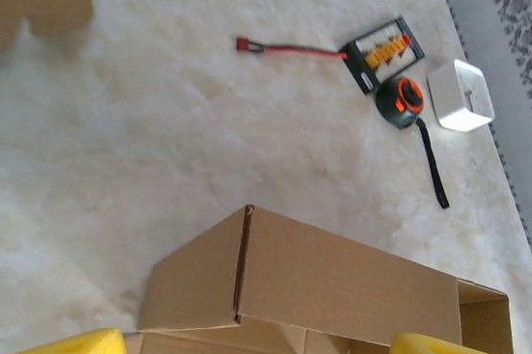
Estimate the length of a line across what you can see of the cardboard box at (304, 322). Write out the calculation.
True span: about 25.0 cm
Endpoints: (140, 322), (509, 322)
Span in pixels = 509 - 140 = 369 px
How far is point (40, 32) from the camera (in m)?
0.293
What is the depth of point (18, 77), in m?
0.277
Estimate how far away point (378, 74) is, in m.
0.470
